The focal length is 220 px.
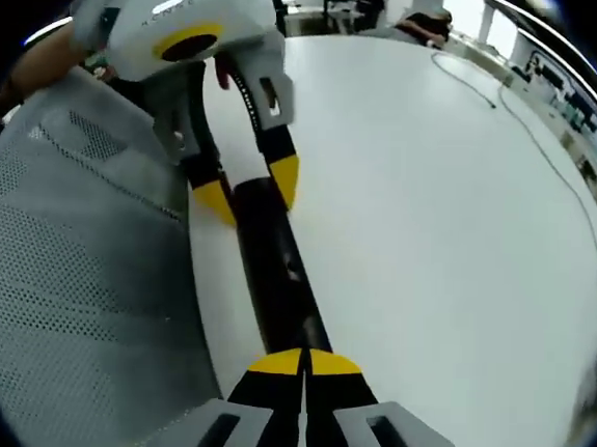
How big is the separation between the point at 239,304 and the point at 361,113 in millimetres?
276

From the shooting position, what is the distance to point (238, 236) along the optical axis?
0.18 meters

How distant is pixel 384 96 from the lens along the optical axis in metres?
0.29

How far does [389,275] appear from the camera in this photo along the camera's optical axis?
0.547ft

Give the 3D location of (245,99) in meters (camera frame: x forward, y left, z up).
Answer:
(0.130, 0.036, 0.086)

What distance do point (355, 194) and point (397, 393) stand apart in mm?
182

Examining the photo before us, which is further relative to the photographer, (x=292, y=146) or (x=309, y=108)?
(x=309, y=108)

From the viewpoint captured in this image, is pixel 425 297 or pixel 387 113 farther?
pixel 387 113

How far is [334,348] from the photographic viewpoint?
143 millimetres

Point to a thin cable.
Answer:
(546, 152)

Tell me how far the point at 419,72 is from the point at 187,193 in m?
0.54

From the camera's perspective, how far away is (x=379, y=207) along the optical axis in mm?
197

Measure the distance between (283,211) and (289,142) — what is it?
0.06m

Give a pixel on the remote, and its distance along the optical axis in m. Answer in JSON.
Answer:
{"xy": [275, 275], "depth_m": 0.154}

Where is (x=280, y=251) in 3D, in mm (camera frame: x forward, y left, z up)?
(162, 13, -21)

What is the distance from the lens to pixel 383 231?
7.29 inches

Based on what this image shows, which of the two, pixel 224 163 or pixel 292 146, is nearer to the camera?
pixel 292 146

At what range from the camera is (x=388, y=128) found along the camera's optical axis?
0.826 ft

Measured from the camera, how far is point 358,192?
8.11 inches
